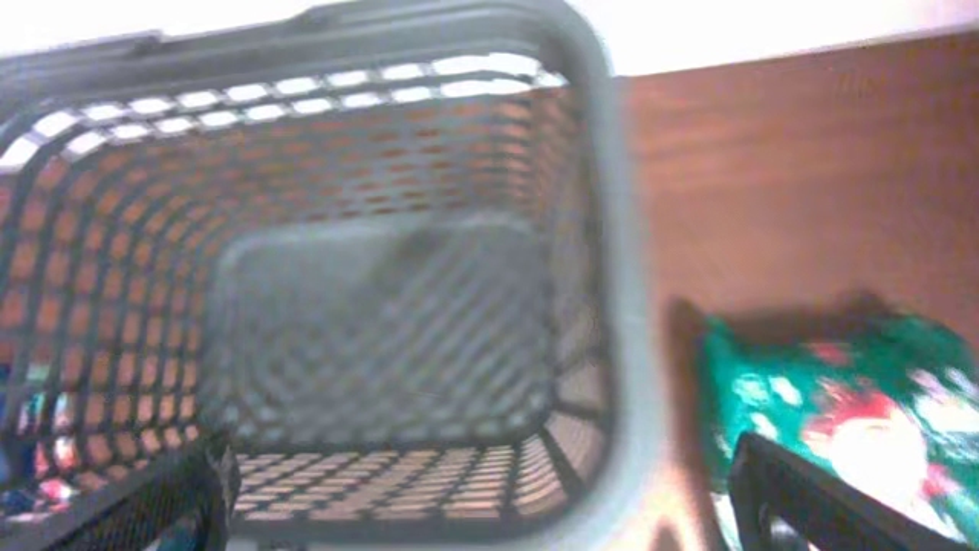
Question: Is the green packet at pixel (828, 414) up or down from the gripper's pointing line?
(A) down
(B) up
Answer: (A) down

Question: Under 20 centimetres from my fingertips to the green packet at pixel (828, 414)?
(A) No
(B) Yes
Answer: (A) No

